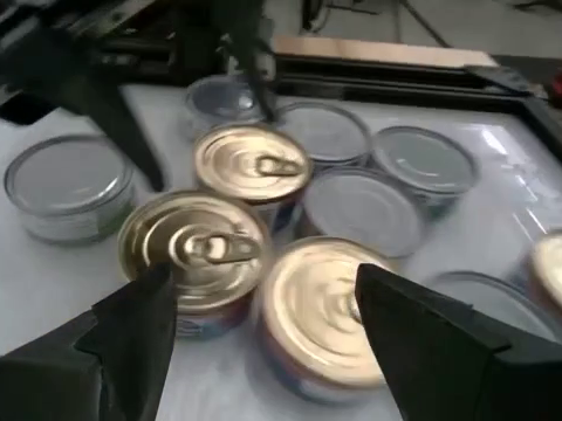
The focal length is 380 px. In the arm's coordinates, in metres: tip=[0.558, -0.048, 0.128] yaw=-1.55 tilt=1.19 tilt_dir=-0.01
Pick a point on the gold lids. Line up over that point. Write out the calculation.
Gold lids: pixel (194, 246)
Where the gripper would land: below the image
Offset right in the image ≈ -0.026 m
Offset up in the image ≈ 0.076 m
Image right, in the arm's axes = (cos(yaw), sin(yaw)) = (cos(-1.55), sin(-1.55)) = (0.021, -1.000)
Image up, in the arm's axes = (-sin(yaw), cos(yaw)) = (1.000, 0.021)
Move = offset right × image right + offset up × image up = -0.026 × (0.021, -1.000) + 0.076 × (1.000, 0.021) = (0.075, 0.028) m
New position = tip + move = (0.558, -0.048) + (0.075, 0.028) = (0.633, -0.020) m
Distance to move = √(0.075² + 0.028²) = 0.080 m
Already lined up (within 0.02 m)? 0.080 ≥ 0.02, so no
